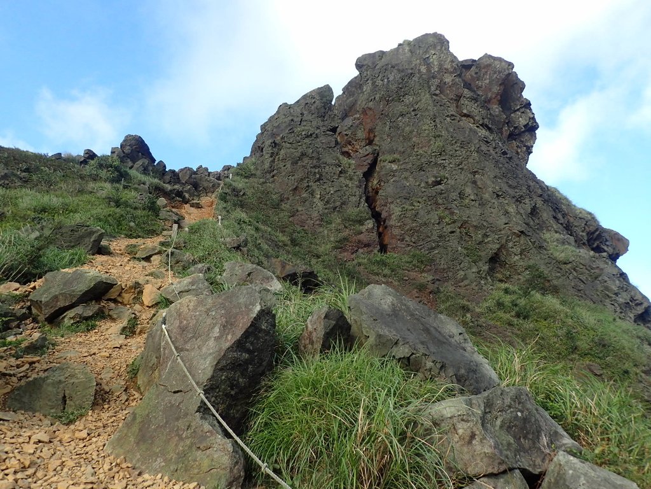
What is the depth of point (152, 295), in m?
6.207
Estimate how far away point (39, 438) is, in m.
3.225
